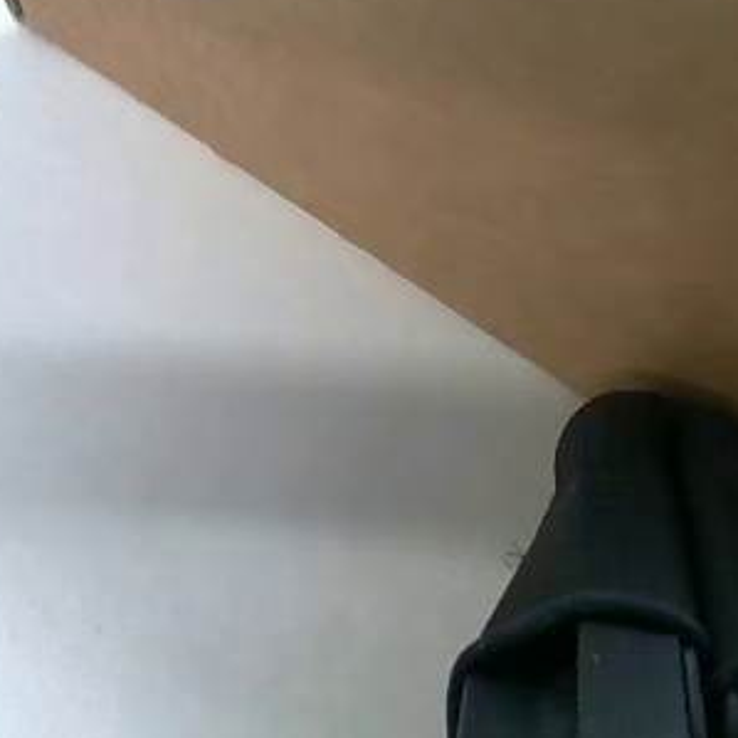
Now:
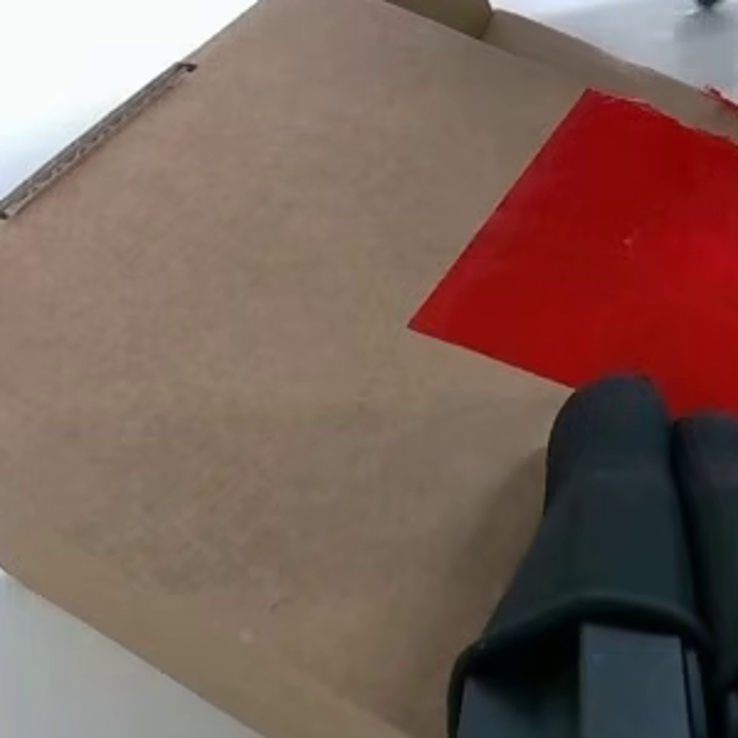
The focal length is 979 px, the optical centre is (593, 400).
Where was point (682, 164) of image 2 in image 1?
out of view
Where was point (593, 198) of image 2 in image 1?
out of view
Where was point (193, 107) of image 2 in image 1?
out of view
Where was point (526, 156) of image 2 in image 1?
out of view
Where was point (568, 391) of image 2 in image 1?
moved
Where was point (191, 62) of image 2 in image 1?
out of view
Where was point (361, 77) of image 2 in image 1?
out of view
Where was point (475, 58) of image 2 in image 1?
out of view
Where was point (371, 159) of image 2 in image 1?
out of view
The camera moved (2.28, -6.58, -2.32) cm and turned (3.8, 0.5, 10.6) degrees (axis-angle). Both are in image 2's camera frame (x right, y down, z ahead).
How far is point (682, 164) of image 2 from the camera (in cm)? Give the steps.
Same point in image 1: out of view, so can't triangulate
Depth: about 13.6 cm
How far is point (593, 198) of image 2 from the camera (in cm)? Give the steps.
Same point in image 1: out of view, so can't triangulate
Depth: about 13.0 cm
